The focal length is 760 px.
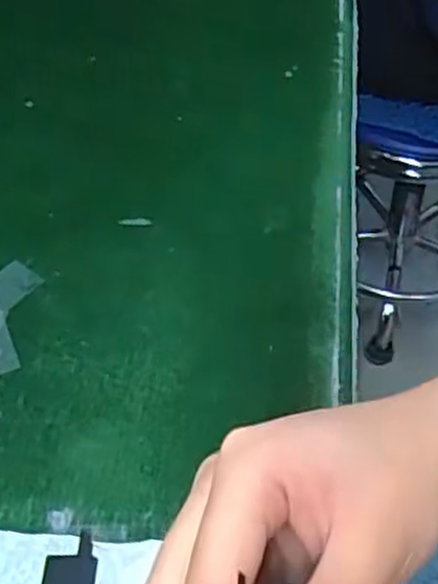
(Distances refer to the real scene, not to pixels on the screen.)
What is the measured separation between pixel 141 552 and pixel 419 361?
39.46 inches

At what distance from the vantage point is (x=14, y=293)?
1.169ft

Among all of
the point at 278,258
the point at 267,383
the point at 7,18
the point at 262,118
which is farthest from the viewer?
the point at 7,18

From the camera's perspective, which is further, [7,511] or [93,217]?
[93,217]

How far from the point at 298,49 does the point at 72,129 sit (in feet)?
0.49

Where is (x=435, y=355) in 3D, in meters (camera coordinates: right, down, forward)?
(0.355, 0.104, 1.214)

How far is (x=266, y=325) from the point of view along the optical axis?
0.34 metres

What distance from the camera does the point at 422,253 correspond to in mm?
1216

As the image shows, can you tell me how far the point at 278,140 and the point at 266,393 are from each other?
156 mm

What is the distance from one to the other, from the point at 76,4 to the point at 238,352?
290mm

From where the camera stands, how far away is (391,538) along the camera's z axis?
203 millimetres

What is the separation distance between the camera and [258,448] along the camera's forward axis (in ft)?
0.68

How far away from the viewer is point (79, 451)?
30.4 centimetres

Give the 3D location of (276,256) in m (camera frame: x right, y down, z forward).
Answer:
(0.028, -0.017, 0.365)

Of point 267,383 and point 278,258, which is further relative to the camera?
point 278,258

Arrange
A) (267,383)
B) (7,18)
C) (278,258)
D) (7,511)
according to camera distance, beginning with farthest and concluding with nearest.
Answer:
(7,18) → (278,258) → (267,383) → (7,511)

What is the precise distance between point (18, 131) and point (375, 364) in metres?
0.90

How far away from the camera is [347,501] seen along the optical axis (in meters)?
0.20

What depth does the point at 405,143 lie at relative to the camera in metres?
0.93

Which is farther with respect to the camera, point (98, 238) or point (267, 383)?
point (98, 238)

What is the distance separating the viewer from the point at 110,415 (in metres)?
0.31

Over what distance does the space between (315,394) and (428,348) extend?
938 millimetres

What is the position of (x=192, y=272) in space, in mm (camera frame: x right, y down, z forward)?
(-12, -9, 359)
